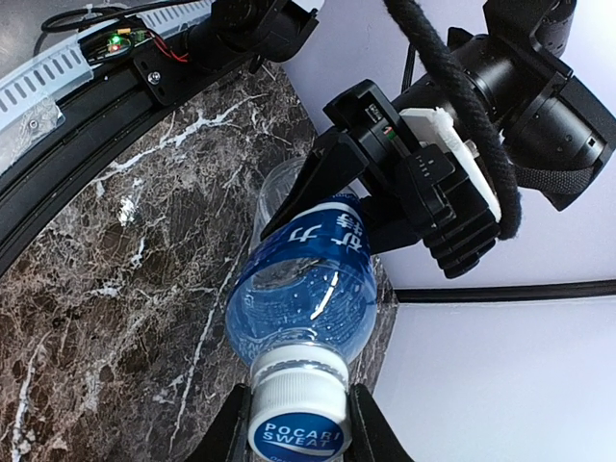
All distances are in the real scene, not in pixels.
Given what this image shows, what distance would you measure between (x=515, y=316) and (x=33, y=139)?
3.087 feet

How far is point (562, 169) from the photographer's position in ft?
0.459

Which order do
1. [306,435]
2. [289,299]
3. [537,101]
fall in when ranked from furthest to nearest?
[537,101], [289,299], [306,435]

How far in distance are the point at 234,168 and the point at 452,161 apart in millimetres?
337

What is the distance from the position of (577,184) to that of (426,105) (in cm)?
9.7

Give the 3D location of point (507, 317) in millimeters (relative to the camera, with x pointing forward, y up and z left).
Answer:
(692, -214, -521)

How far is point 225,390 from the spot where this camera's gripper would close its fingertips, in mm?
315

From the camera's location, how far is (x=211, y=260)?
36.4 cm

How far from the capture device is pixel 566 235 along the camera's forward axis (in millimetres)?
552

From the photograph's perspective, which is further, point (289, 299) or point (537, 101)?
point (537, 101)

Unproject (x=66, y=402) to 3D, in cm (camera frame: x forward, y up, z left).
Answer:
(21.1, -14.9, 20.2)

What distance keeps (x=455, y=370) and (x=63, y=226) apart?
789 millimetres

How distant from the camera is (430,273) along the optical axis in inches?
31.36

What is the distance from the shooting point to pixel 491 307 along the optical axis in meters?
0.735

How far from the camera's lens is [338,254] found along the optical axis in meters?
0.119

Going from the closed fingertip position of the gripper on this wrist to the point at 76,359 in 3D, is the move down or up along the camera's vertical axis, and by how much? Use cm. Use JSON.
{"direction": "down", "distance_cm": 5.9}

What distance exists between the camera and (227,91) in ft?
1.310

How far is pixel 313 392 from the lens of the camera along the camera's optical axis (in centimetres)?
7.9

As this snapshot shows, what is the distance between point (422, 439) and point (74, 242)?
2.376 feet

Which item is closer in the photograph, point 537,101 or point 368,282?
point 368,282

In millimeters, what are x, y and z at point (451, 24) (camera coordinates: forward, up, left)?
(389, 309, -228)

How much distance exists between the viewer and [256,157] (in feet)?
1.443

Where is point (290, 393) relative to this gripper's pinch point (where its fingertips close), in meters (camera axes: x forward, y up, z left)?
(-0.015, 0.010, 0.003)

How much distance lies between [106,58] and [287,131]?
29.9 centimetres

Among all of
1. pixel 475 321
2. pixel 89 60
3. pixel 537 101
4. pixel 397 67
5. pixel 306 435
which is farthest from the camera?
pixel 475 321

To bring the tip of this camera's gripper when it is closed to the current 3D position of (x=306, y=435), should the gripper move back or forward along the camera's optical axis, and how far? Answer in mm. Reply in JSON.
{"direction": "back", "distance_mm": 18}

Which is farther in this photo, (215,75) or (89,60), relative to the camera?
(215,75)
